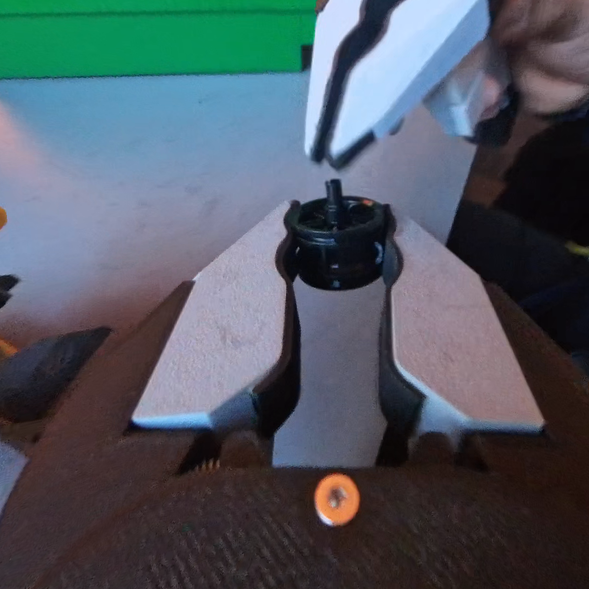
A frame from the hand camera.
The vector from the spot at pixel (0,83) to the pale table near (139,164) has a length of 7 in.
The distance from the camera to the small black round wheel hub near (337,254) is 4 in.
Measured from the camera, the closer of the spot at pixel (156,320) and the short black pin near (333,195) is the spot at pixel (156,320).
